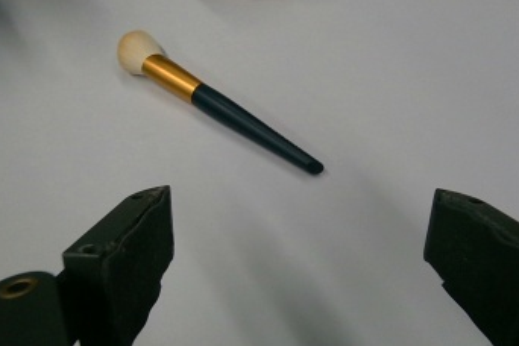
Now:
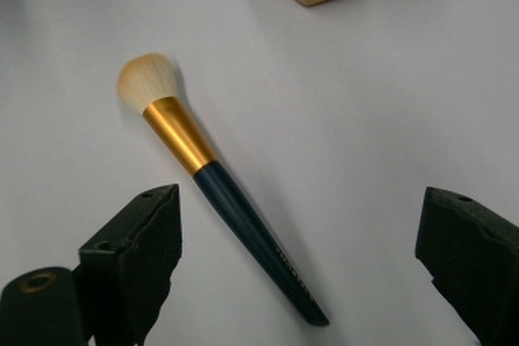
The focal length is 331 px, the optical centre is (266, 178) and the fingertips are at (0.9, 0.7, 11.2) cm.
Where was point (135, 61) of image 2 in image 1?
[128, 34]
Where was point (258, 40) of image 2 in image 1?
[214, 17]
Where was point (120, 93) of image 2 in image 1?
[121, 55]
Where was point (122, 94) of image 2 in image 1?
[123, 56]
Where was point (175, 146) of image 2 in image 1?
[171, 82]
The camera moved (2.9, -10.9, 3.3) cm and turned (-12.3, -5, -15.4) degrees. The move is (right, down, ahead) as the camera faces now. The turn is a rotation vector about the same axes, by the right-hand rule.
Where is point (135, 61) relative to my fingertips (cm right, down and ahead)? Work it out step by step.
In image 1: (128, 34)
Lens distortion: small
Corrected for the turn = (128, 34) rotated by (12.3, 5, 15.4) degrees = (201, -87)
Shift in y = -87 - 61 = -148 px
Pixels from centre = -87 - 178 = -265 px
Depth = (focal length * move down - pixels from centre * move ahead) / shift = (331 * (-10.9) - (-265) * 3.3) / (-148) = (-3607.9 - (-874.5)) / (-148) = -2733.4 / (-148) = 18.5 cm
Right of the camera = (x - centre x) * depth / focal length = (135 - 266) * 18.5 / 331 = -7.3 cm
Down from the camera = (y - centre y) * depth / focal length = (61 - 178) * 18.5 / 331 = -6.5 cm
From the fingertips = (right, down, depth) - fingertips = (-7.3, -6.5, 18.5) - (0.9, 0.7, 11.2) = (-8.2, -7.2, 7.3) cm
Would the fingertips close on that exact spot? no
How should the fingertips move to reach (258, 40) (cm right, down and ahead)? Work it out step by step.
In image 1: (214, 17)
Lens distortion: small
Corrected for the turn = (214, 17) rotated by (12.3, 5, 15.4) degrees = (299, -87)
Shift in y = -87 - 40 = -127 px
Pixels from centre = -87 - 178 = -265 px
Depth = (focal length * move down - pixels from centre * move ahead) / shift = (331 * (-10.9) - (-265) * 3.3) / (-127) = (-3607.9 - (-874.5)) / (-127) = -2733.4 / (-127) = 21.5 cm
Right of the camera = (x - centre x) * depth / focal length = (258 - 266) * 21.5 / 331 = -0.5 cm
Down from the camera = (y - centre y) * depth / focal length = (40 - 178) * 21.5 / 331 = -9.0 cm
From the fingertips = (right, down, depth) - fingertips = (-0.5, -9.0, 21.5) - (0.9, 0.7, 11.2) = (-1.4, -9.7, 10.3) cm
Would the fingertips close on that exact spot? no
